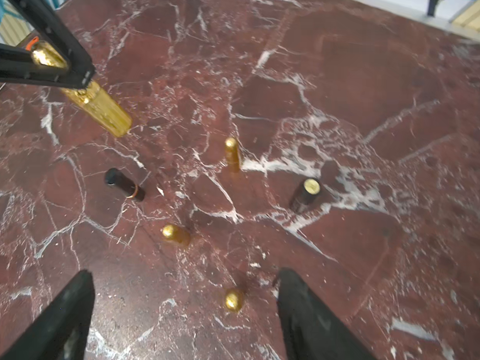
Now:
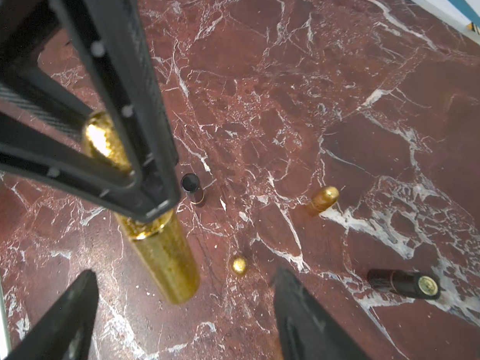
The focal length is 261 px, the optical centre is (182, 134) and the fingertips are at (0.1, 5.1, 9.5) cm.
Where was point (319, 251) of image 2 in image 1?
[247, 200]
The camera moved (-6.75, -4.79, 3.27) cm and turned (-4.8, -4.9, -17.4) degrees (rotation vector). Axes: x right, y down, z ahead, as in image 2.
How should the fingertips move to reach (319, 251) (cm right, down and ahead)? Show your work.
Same point in image 1: (247, 200)
Lens distortion: small
Without the rotation = (247, 200) rotated by (4.8, 4.9, 17.4) degrees = (250, 198)
Disparity in x = 250 - 319 = -69 px
Pixels from centre = 250 - 182 = 68 px
Depth = (focal length * move right - pixels from centre * move ahead) / disparity = (261 * (-6.75) - 68 * 3.27) / (-69) = (-1761.75 - 222.36) / (-69) = -1984.11 / (-69) = 28.8 cm
Right of the camera ~ 15.2 cm
Down from the camera ~ 12.1 cm
From the fingertips = (right, down, depth) - fingertips = (15.2, 12.1, 28.8) - (0.1, 5.1, 9.5) = (15.1, 7.0, 19.3) cm
If I closed now, would that point be between the fingertips? no
